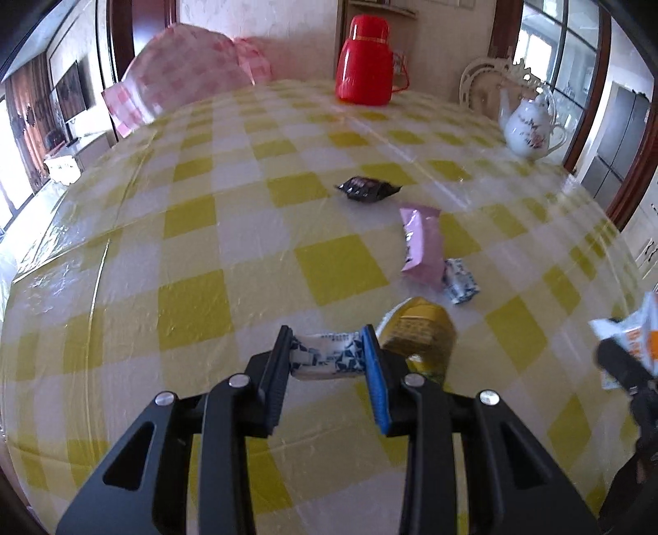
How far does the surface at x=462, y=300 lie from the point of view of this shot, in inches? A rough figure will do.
approx. 7 in
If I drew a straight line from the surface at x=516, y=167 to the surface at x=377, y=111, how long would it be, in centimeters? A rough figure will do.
approx. 32 cm
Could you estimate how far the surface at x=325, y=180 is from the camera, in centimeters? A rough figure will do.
approx. 27 cm
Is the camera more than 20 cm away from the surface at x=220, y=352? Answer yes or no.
no
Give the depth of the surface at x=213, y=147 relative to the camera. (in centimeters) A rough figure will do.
approx. 32 cm
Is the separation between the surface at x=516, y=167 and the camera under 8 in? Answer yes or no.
no
